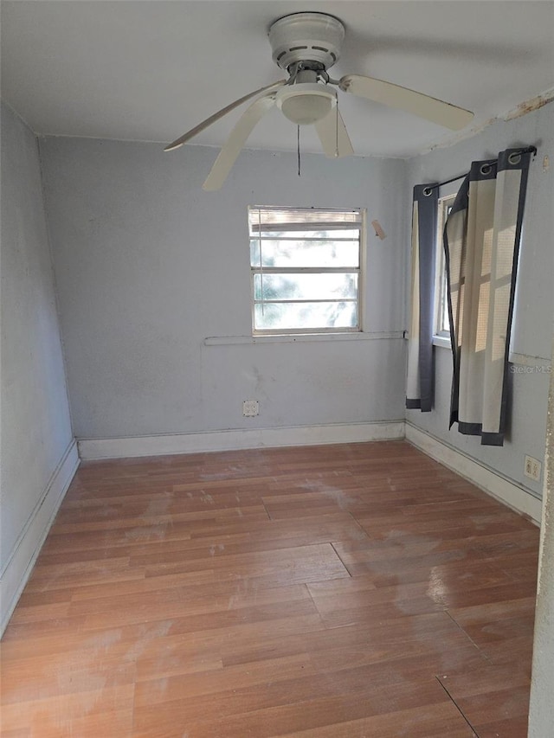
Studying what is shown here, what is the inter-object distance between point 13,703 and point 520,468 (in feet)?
8.58

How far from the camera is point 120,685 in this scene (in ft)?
5.04

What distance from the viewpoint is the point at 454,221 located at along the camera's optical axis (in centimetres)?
287

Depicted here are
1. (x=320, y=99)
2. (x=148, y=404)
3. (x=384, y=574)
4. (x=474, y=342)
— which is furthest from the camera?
(x=148, y=404)

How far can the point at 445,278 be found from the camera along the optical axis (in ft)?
10.8

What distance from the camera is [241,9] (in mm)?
1558

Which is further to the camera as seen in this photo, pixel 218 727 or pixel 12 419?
pixel 12 419

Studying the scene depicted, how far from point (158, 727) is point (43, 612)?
783 mm

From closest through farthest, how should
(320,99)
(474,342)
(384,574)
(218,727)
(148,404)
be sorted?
(218,727), (320,99), (384,574), (474,342), (148,404)

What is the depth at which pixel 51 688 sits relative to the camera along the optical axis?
153 cm

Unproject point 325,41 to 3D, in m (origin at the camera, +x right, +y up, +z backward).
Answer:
(0.18, 1.22, -1.67)

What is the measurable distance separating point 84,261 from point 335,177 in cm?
198

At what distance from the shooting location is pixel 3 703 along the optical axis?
4.82 feet

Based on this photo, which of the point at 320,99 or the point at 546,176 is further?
the point at 546,176

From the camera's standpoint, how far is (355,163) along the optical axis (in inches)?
137

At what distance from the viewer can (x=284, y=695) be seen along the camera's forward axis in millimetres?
1494

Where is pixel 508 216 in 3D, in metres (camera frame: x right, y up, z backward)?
(1.28, 0.84, -2.48)

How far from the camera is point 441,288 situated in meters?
3.32

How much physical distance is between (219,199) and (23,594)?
271 cm

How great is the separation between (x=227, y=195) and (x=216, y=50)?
1493 millimetres

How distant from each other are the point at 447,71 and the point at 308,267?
1.69 m

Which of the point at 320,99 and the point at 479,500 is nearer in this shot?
the point at 320,99

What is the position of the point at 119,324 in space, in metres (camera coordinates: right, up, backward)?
(-1.17, 0.33, -3.34)
